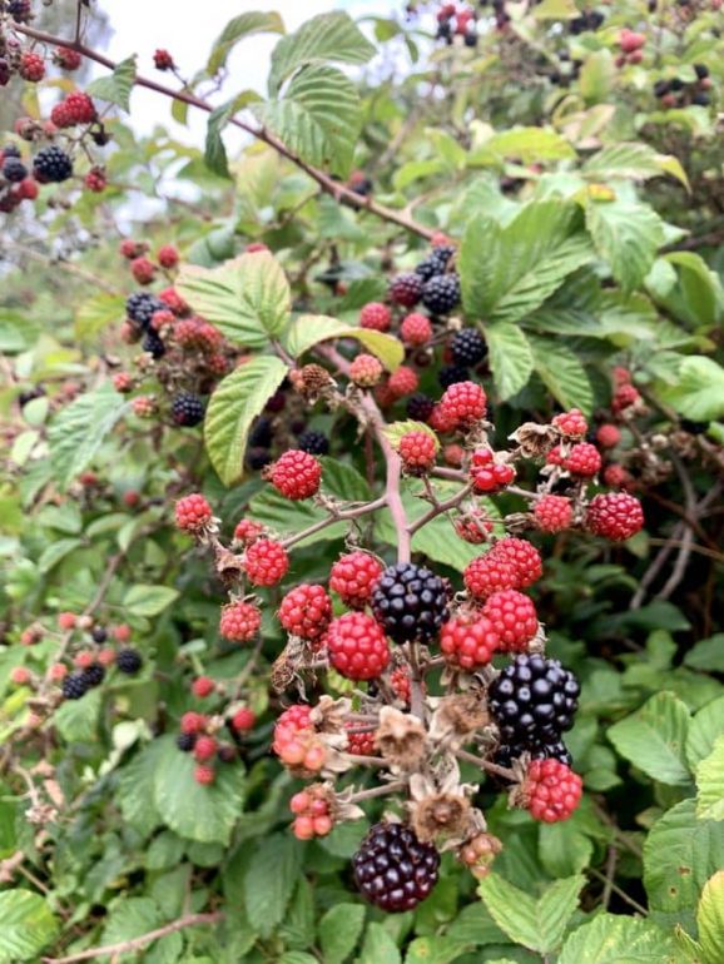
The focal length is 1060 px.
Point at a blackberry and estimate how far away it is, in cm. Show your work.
Location: (534, 700)
Edges: (501, 738), (563, 667)
Size in pixels = √((563 - 501)² + (738 - 667)²) = 94 px
True size ≈ 2.0 cm
Depth = focal length × true size / size in pixels = 1060 × 2.0 / 94 = 22.6 cm
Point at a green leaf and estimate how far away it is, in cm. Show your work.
Location: (238, 413)
Edges: (216, 468), (263, 356)
Size in pixels = √((263 - 216)² + (468 - 356)²) = 121 px
True size ≈ 3.8 cm
Depth = focal length × true size / size in pixels = 1060 × 3.8 / 121 = 33.3 cm
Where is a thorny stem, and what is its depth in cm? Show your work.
Location: (251, 129)
Edges: (14, 24), (431, 234)
Size in pixels = √((431 - 14)² + (234 - 24)²) = 467 px
True size ≈ 19.5 cm
Depth = focal length × true size / size in pixels = 1060 × 19.5 / 467 = 44.3 cm
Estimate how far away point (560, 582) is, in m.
0.499
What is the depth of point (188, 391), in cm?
39.3
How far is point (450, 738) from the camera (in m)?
0.225
